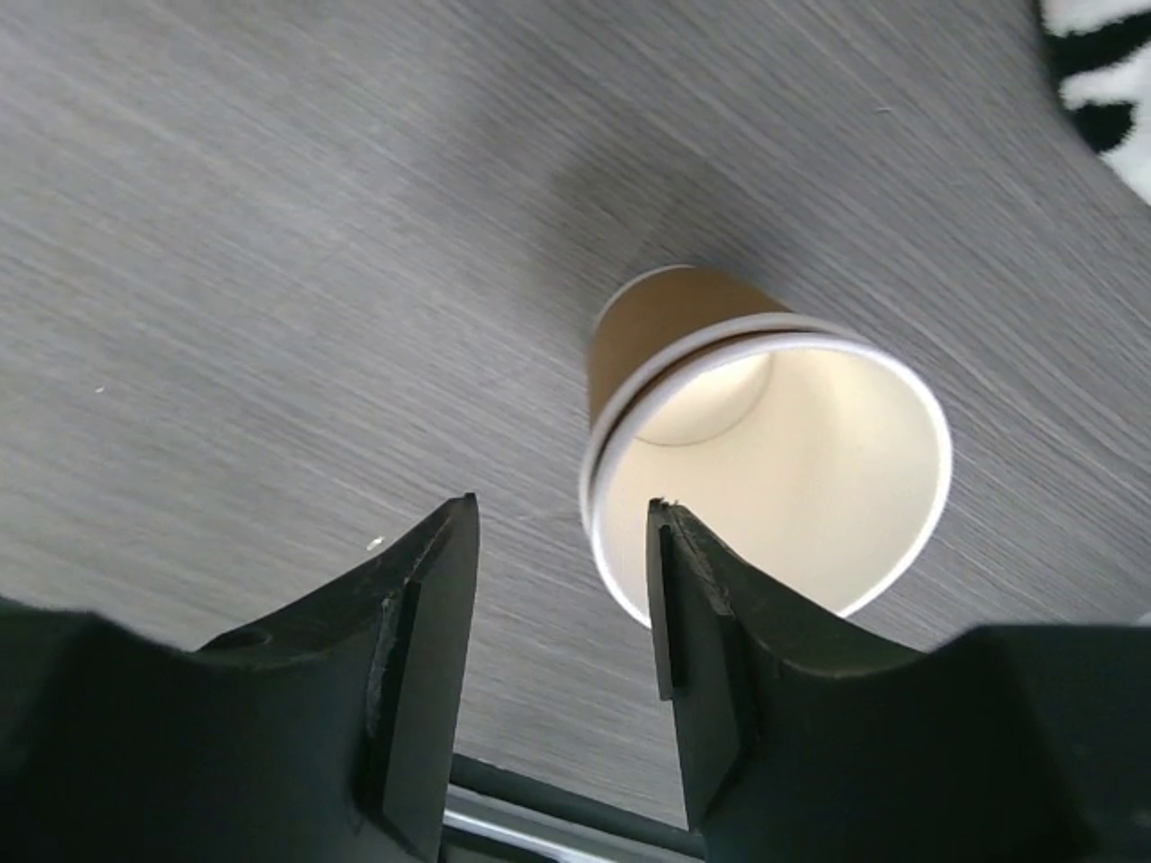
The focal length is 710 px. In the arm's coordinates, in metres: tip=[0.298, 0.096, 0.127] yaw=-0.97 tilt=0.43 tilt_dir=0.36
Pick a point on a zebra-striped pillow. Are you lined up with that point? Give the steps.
Zebra-striped pillow: pixel (1097, 36)
Spot straight below the gripper: (536, 341)
Error right in the picture ≈ 0.159 m
Error up in the picture ≈ 0.096 m
Picture right, in the arm's axes = (cos(yaw), sin(yaw)) = (cos(-0.97), sin(-0.97)) = (0.565, -0.825)
Picture up, in the arm's axes = (-sin(yaw), cos(yaw)) = (0.825, 0.565)
Move = error right · picture right + error up · picture up = 0.159 · (0.565, -0.825) + 0.096 · (0.825, 0.565) = (0.169, -0.077) m
New position = tip + move = (0.298, 0.096) + (0.169, -0.077) = (0.467, 0.019) m
Distance to move = √(0.169² + (-0.077)²) = 0.186 m
Lined up (within 0.02 m)? 0.186 ≥ 0.02, so no
